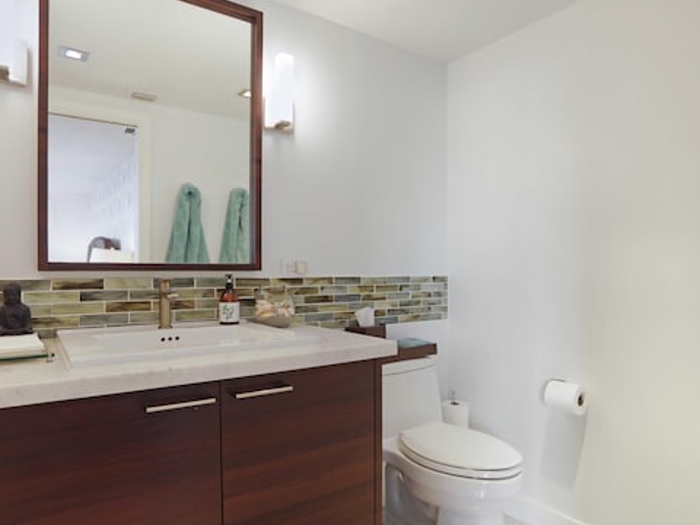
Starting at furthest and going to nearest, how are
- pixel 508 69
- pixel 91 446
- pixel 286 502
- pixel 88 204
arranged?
pixel 508 69 > pixel 88 204 > pixel 286 502 > pixel 91 446

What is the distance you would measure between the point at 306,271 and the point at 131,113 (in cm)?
90

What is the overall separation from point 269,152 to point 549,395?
1.53 metres

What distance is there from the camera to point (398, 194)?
95.0 inches

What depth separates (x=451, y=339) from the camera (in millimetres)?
2566

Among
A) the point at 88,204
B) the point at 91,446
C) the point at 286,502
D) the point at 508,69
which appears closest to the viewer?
the point at 91,446

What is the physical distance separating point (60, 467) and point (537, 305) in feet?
6.16

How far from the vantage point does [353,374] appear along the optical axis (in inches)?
55.9

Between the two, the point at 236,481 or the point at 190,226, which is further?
the point at 190,226

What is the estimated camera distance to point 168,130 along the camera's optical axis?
69.7 inches

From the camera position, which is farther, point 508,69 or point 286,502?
point 508,69

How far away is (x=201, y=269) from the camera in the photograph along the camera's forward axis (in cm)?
181

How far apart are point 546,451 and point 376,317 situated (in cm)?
95

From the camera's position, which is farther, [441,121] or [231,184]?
[441,121]

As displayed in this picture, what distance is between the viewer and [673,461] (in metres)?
1.72

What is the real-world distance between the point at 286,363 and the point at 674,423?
57.1 inches

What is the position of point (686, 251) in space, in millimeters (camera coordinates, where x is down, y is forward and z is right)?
(-37, 1699, 1174)

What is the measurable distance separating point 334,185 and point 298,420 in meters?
1.19

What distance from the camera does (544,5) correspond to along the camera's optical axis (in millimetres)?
2065

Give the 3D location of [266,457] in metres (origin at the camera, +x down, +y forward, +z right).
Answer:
(0.51, 1.23, -0.22)

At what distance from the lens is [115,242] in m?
1.64

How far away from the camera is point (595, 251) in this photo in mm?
1957

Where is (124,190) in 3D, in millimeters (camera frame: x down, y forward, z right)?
(-250, 1668, -785)
